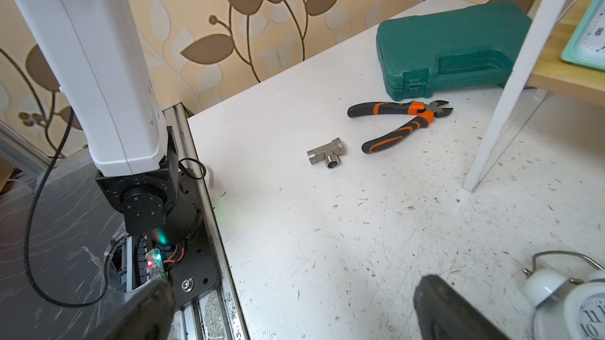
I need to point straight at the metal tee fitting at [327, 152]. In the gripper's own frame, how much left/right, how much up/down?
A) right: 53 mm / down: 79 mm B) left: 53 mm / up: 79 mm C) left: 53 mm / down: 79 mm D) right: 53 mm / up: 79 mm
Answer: A
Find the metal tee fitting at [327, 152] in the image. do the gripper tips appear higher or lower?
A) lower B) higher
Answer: A
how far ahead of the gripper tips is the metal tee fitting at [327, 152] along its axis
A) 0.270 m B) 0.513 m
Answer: A
